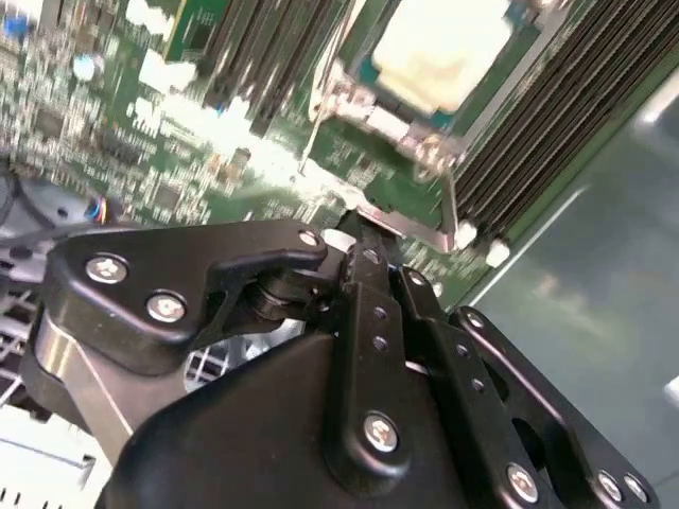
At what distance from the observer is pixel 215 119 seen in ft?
0.611

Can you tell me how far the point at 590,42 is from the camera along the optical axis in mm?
167

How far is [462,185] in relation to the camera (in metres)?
0.200

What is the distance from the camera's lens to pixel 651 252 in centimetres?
22.2

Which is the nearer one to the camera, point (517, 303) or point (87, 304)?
point (87, 304)

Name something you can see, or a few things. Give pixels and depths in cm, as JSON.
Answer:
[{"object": "cpu cover", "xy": [365, 119], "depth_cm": 18.5}]

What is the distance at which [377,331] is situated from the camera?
3.39 inches

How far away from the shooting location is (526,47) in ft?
0.547

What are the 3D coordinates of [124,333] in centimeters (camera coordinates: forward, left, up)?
(6.3, 3.2, -1.2)

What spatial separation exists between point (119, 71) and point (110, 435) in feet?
0.544

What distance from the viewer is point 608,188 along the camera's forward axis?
0.652 feet

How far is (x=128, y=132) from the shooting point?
18.9 cm

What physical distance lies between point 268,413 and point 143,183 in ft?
0.564

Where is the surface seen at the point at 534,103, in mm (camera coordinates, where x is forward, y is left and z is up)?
(179, -84, 64)

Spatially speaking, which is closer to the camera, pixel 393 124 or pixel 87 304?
pixel 87 304

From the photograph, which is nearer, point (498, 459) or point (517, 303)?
point (498, 459)

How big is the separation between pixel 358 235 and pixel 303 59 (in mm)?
82

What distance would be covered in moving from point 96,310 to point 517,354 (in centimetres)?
9.7
